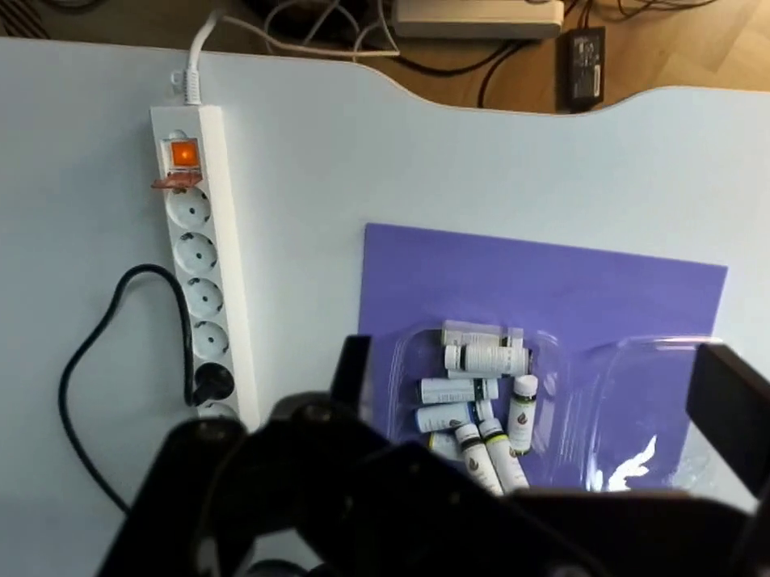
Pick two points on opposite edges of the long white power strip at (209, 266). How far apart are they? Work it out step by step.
True span ≈ 5.9 cm
Opposite edges: (175, 272), (241, 262)
Span in pixels = √((241 − 175)² + (272 − 262)²) = 67 px
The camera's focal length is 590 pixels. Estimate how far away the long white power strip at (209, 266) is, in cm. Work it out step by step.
Depth = focal length × true span / span in pixels = 590 × 5.9 / 67 = 52.0 cm
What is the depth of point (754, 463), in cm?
13.1
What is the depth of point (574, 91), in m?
1.167
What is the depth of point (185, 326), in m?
0.551
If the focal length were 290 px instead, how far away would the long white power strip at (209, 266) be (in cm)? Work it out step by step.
Depth = focal length × true span / span in pixels = 290 × 5.9 / 67 = 25.5 cm
